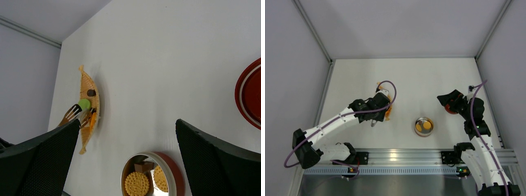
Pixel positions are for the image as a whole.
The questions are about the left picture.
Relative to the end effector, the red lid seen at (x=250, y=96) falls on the right.
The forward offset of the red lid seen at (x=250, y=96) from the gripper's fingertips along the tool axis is 8 cm.
